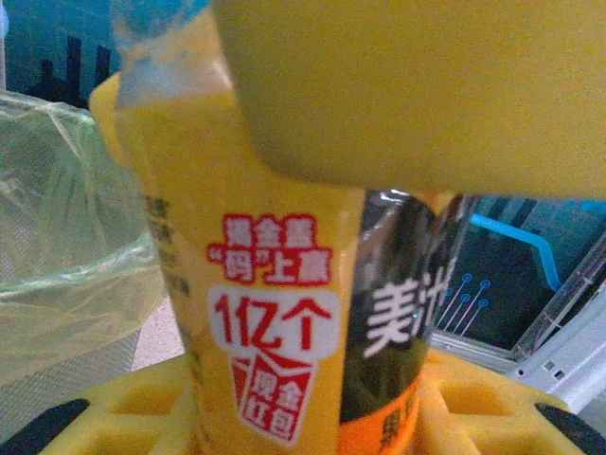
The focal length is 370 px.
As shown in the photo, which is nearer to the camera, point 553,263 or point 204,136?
point 204,136

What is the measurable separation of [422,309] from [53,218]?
0.39m

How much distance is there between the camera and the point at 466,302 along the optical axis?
0.68m

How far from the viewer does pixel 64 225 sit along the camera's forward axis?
13.92 inches

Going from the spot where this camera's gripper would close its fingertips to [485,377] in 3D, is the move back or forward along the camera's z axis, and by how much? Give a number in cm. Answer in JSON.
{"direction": "back", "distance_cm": 2.3}

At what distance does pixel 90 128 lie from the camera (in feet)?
1.04

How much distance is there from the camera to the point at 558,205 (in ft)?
1.90

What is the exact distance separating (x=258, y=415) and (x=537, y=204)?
0.66m

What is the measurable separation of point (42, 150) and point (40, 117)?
29mm

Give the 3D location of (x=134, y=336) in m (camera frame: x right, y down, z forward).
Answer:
(-0.123, 0.080, 0.268)

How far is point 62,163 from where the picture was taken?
12.82 inches

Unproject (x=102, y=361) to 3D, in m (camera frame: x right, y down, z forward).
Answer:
(-0.125, 0.084, 0.229)

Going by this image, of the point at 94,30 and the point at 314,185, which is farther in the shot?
the point at 94,30

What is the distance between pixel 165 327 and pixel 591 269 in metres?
0.67

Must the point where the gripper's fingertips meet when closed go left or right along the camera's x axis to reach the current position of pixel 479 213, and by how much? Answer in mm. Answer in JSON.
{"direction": "right", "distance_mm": 286}

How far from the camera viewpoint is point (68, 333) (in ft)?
0.54

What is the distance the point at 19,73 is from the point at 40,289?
1.918 ft

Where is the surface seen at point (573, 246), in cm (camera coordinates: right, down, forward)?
(44.9, 3.3, 60.6)

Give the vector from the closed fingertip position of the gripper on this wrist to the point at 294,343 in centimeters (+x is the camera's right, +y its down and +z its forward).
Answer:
(-0.2, -1.9, -4.4)

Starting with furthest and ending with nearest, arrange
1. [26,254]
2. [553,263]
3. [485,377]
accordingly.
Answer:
1. [553,263]
2. [26,254]
3. [485,377]

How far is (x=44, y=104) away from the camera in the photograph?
1.024 feet

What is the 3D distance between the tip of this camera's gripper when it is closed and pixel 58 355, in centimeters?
14.2

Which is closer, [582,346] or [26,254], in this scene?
[582,346]

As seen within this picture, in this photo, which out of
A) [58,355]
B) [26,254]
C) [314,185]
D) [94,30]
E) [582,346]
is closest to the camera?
[314,185]

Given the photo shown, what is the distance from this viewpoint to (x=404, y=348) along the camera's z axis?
2.15 inches

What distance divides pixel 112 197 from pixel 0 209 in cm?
10.2

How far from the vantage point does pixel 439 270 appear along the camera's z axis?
5.5 centimetres
